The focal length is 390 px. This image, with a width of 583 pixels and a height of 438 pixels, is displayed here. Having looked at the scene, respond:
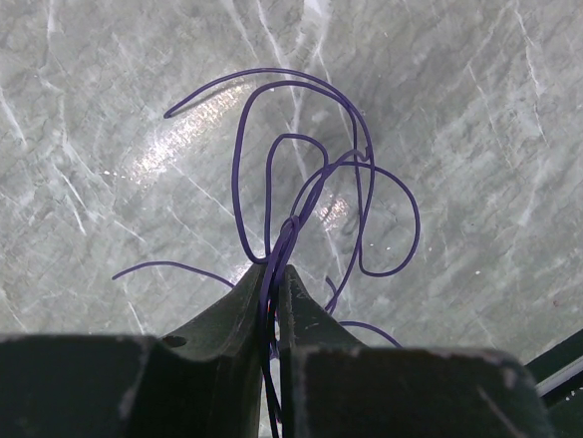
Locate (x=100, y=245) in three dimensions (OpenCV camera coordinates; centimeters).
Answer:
(-11.2, 1.6, 22.7)

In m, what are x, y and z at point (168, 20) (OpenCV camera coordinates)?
(-0.062, -0.100, 0.196)

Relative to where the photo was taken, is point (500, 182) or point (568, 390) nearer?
point (500, 182)

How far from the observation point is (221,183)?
0.720 ft

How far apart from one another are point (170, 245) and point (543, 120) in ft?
0.733

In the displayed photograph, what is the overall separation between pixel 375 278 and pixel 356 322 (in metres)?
0.032

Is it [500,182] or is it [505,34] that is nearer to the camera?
[505,34]

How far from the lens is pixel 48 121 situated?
20.7 cm

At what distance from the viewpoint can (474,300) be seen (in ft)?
0.808

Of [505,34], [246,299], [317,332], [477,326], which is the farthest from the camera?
[477,326]

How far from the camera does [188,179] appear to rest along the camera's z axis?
218 mm

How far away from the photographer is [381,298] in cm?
24.3

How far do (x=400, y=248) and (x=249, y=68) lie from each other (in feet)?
0.438

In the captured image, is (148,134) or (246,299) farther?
(148,134)

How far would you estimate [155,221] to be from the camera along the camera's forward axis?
0.736 ft

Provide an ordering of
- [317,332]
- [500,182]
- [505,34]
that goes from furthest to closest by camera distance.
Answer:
[500,182] → [505,34] → [317,332]

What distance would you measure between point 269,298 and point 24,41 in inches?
7.41

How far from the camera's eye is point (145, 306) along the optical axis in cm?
23.9

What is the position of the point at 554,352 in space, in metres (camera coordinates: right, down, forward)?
(0.178, 0.090, 0.260)

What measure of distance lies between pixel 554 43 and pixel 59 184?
0.915 feet

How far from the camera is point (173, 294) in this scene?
23.7 centimetres

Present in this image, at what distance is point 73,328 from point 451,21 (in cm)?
28.1

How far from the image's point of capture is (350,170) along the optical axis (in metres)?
0.220
